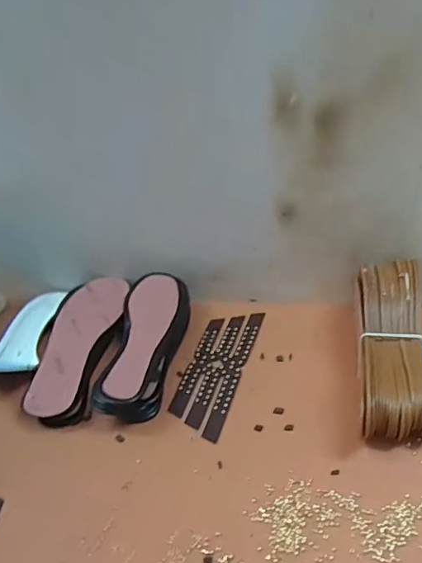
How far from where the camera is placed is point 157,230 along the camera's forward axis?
0.714 meters

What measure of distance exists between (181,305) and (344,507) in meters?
0.322

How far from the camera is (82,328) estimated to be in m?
0.625

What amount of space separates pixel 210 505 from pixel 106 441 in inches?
5.56

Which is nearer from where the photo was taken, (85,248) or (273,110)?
(273,110)

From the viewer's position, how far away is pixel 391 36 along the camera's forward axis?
0.550m

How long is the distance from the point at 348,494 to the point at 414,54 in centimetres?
47.2

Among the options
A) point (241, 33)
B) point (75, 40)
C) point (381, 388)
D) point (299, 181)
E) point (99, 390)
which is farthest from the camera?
point (75, 40)

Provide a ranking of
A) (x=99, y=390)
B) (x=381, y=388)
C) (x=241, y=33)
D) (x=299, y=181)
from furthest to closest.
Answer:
(x=241, y=33) > (x=299, y=181) > (x=99, y=390) > (x=381, y=388)

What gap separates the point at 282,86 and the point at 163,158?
0.215 meters

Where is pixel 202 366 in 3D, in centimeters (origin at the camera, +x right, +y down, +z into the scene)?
(-0.9, 10.6, 58.7)

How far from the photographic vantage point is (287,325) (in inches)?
24.82

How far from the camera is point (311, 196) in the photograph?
58.3 centimetres

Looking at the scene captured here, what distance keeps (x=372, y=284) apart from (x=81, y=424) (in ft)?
1.225

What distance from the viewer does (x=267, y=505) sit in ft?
1.409

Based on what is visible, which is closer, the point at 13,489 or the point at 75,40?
the point at 13,489

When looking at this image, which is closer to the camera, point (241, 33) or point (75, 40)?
point (241, 33)

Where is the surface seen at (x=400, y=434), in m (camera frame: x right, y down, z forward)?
(0.196, 0.156, 0.453)

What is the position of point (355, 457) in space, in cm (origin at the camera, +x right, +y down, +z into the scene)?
(15.1, 18.4, 46.2)

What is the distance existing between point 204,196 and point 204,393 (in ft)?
0.932

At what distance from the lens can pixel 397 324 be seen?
1.744 feet

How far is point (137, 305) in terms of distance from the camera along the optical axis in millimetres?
620

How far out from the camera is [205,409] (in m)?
0.539
